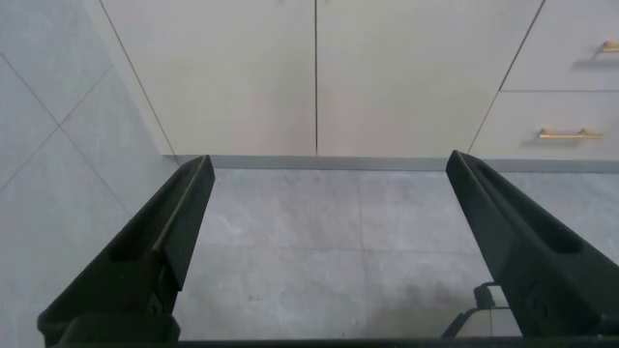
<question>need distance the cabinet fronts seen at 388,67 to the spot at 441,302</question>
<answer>about 58.4 centimeters</answer>
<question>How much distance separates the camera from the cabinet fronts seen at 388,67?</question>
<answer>about 69.8 centimeters</answer>
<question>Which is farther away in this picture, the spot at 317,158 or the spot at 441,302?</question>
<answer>the spot at 317,158</answer>
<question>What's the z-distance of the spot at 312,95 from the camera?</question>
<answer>about 76.4 centimeters</answer>
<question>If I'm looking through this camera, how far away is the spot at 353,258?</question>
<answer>about 84.9 centimeters</answer>
